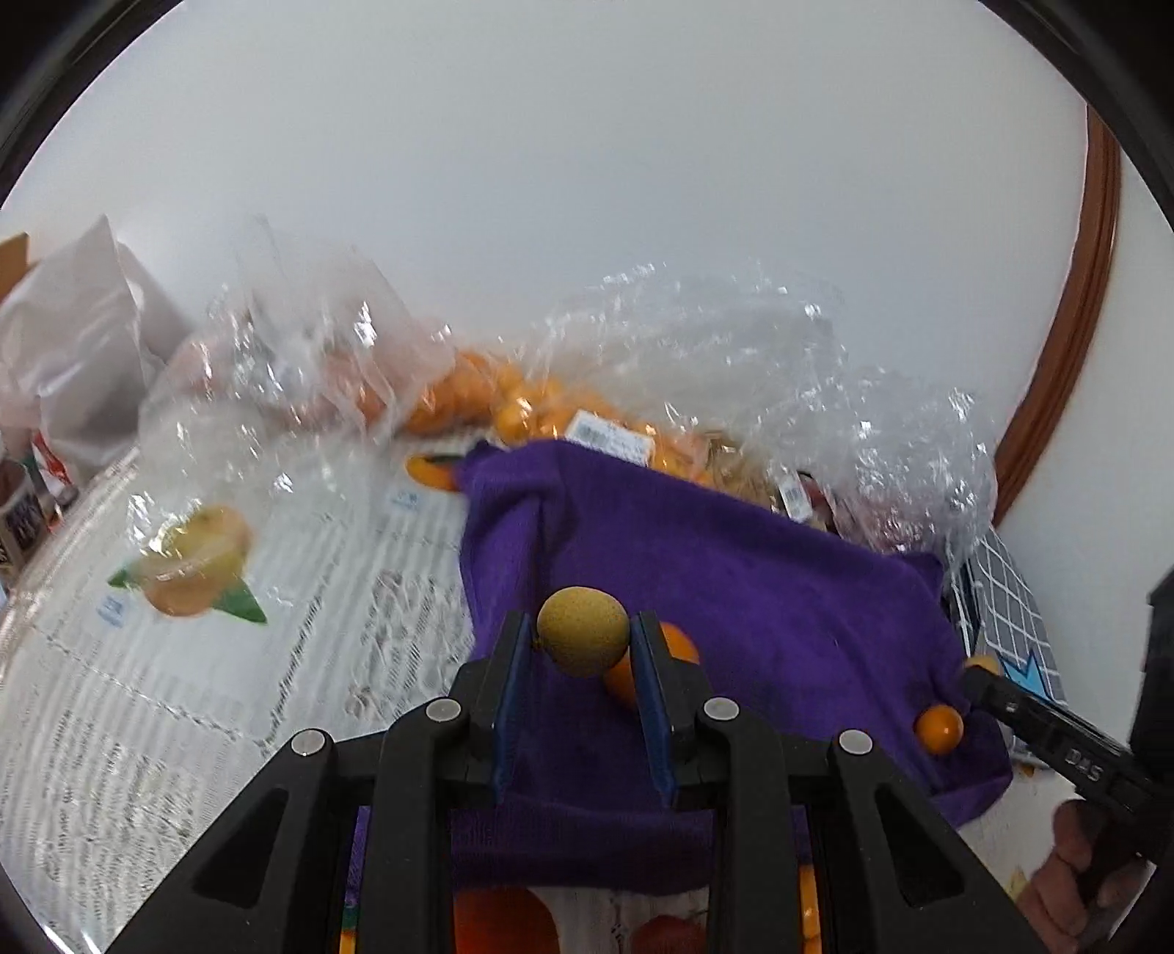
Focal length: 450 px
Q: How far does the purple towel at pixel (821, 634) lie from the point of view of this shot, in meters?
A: about 0.252 m
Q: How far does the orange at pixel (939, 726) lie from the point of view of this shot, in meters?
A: about 0.181 m
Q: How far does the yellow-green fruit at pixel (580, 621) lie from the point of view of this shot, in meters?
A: about 0.116 m
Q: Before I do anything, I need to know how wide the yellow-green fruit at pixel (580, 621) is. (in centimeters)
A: about 2.4 cm
